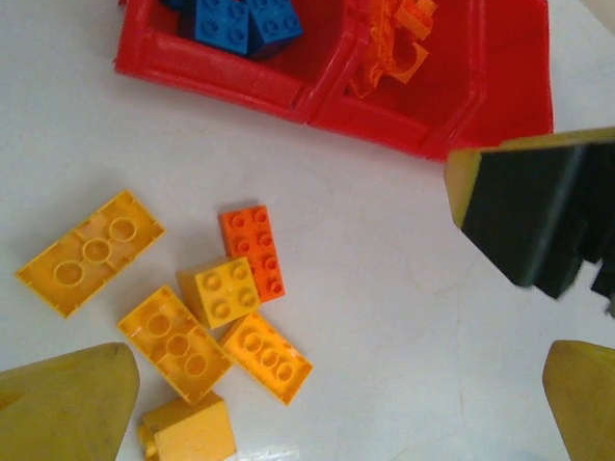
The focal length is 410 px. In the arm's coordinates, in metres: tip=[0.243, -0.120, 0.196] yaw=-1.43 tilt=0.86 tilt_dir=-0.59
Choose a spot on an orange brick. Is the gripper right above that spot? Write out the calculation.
Orange brick: at (245, 227)
Spot straight below the gripper: (157, 313)
Gap right in the picture ≈ 0.055 m
Gap up in the picture ≈ 0.051 m
Picture right, in the arm's axes = (cos(yaw), sin(yaw)) = (cos(-1.43), sin(-1.43)) = (0.140, -0.990)
Picture up, in the arm's axes = (-sin(yaw), cos(yaw)) = (0.990, 0.140)
Move = gap right × picture right + gap up × picture up = 0.055 × (0.140, -0.990) + 0.051 × (0.990, 0.140) = (0.058, -0.047) m
Target = tip + move = (0.243, -0.120) + (0.058, -0.047) = (0.301, -0.167) m
Length of the move = √(0.058² + (-0.047)²) = 0.075 m
Lined up (within 0.02 m)? 0.075 ≥ 0.02, so no
